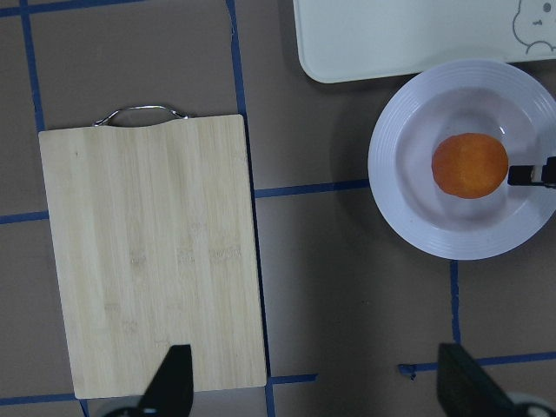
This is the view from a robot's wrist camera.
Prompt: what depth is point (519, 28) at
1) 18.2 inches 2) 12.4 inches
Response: 1

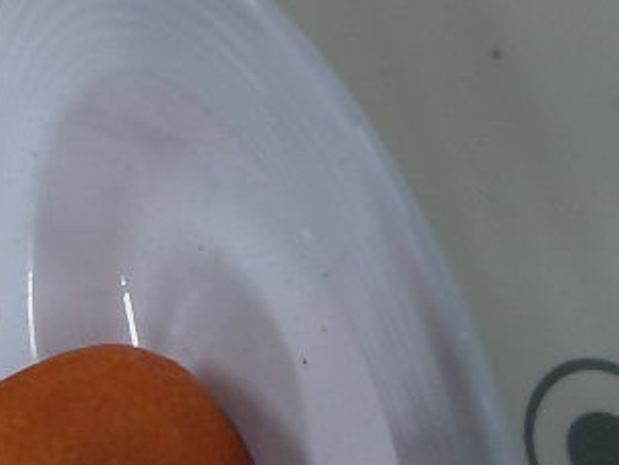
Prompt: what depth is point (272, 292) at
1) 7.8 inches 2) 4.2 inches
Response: 1

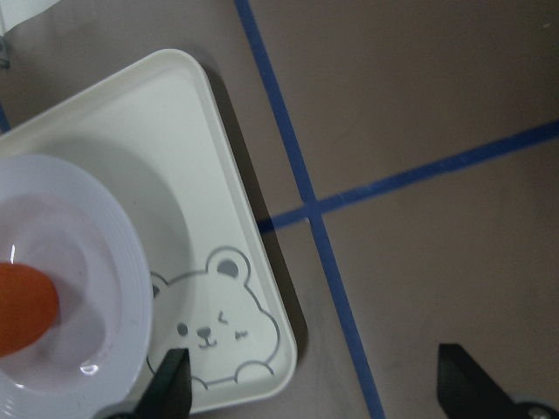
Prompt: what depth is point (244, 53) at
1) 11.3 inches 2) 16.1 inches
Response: 1

